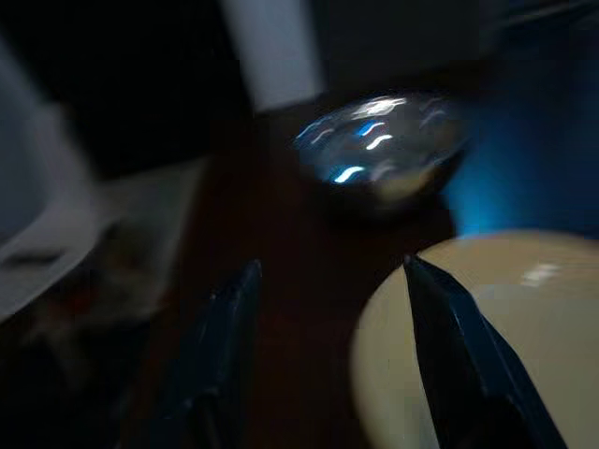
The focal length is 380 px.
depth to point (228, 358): 7.3 centimeters
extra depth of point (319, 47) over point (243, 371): 85.7 centimeters
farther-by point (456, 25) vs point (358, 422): 70.6 centimeters
